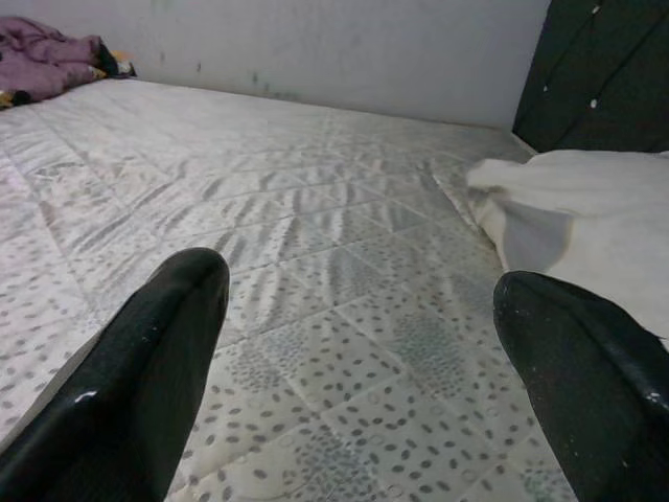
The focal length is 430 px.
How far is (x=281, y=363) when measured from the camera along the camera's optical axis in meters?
0.361

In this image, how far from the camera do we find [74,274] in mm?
434

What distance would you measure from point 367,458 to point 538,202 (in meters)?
0.351

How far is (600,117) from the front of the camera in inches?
35.24

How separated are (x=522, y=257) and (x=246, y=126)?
0.762 m

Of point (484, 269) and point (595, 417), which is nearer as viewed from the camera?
point (595, 417)

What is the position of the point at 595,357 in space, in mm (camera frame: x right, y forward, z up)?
(41, 68, -17)

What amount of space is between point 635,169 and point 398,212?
1.054 feet

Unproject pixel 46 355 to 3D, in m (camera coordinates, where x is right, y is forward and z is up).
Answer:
(-0.231, 0.337, -0.084)

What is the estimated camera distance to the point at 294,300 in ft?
1.444

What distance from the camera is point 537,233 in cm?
46.7

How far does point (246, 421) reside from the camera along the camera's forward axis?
12.04 inches

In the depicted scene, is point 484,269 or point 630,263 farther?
point 484,269

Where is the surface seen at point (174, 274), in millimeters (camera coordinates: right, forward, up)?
(-32, 83, -5)

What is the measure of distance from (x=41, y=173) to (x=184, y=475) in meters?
0.587

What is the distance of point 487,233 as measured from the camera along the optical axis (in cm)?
60.9

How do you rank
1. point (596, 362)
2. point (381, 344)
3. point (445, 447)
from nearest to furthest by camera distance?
1. point (596, 362)
2. point (445, 447)
3. point (381, 344)

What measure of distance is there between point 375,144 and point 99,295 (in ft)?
2.528

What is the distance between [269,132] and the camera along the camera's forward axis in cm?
101.2

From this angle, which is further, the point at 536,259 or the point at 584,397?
the point at 536,259

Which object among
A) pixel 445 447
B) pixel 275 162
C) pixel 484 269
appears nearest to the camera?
pixel 445 447

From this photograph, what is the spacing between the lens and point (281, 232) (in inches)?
22.43

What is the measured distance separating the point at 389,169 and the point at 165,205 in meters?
0.456
